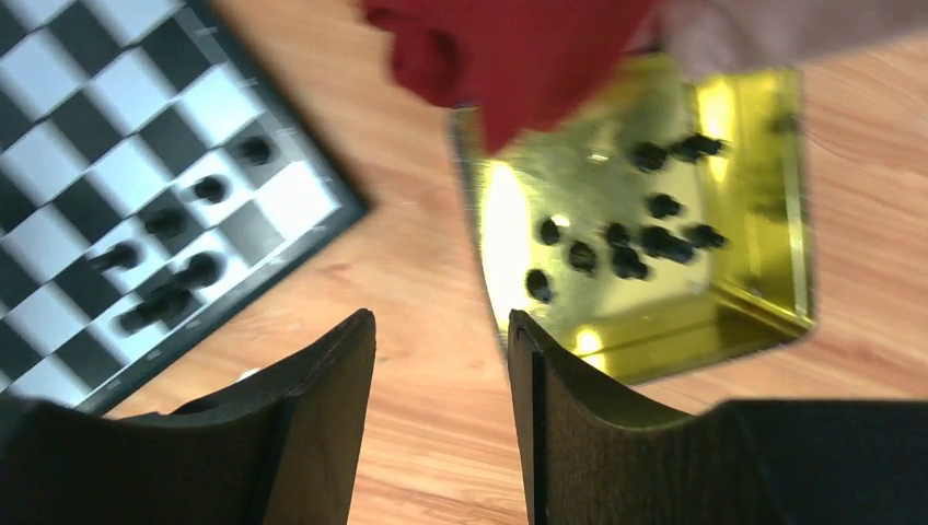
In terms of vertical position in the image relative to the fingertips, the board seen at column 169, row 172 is further up.
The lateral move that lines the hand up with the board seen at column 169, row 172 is 6.1 inches to the left.
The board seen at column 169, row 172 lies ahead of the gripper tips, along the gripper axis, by 4.7 inches.
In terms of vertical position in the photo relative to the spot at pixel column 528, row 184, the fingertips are further down.
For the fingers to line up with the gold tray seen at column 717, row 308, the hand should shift 6.8 inches to the right.
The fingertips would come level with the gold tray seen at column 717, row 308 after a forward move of 3.6 inches.
